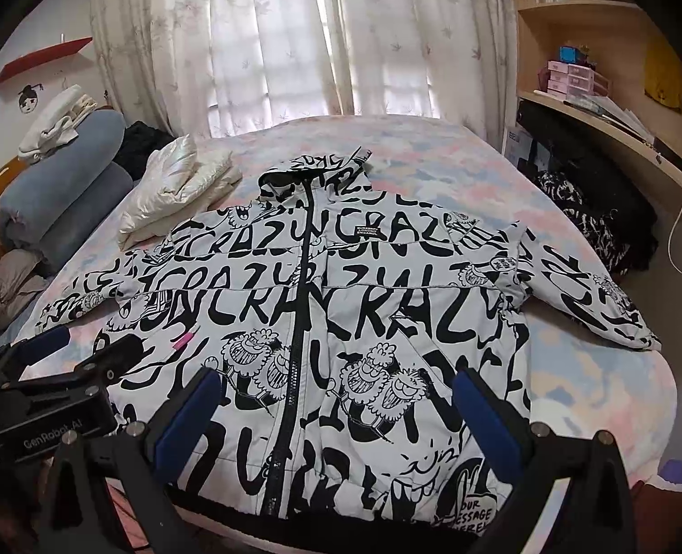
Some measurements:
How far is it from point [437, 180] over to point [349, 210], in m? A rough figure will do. About 0.27 meters apart.
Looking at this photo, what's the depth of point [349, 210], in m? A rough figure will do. 0.56 meters or so.
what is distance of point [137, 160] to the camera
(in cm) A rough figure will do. Close to 107 centimeters.
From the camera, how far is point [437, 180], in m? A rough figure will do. The depth is 0.65 meters.
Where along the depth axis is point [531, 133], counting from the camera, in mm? I'd say 884 millimeters.
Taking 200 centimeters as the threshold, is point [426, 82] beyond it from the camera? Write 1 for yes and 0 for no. 0
